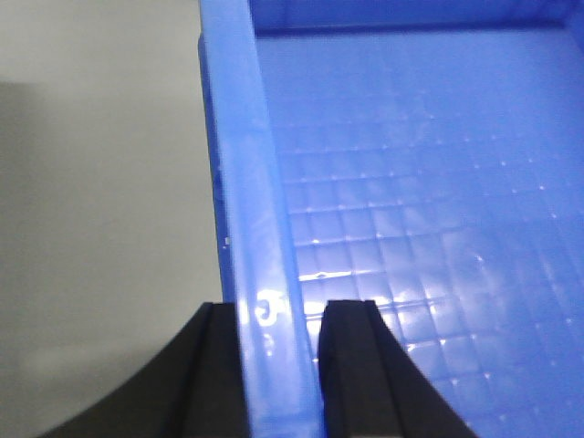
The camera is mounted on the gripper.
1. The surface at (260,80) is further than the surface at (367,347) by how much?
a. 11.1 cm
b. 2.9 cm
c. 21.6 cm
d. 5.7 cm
d
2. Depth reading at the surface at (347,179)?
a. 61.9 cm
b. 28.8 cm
b
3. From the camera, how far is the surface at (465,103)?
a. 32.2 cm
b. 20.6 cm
a
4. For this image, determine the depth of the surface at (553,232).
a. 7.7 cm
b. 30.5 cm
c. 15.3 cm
b
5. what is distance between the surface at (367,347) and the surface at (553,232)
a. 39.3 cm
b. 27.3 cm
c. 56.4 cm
b
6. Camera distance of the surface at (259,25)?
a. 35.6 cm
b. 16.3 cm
a
